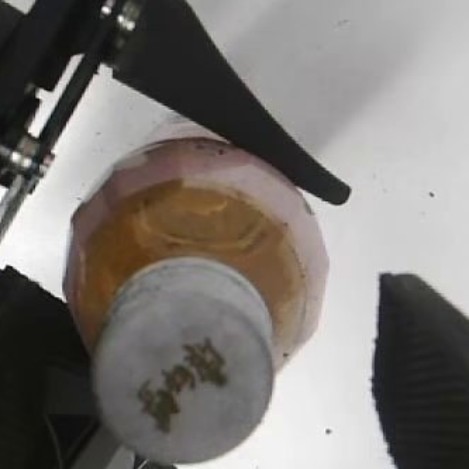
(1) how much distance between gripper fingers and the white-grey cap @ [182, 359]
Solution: 1.3 cm
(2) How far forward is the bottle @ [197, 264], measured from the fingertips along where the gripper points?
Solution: 0.7 cm
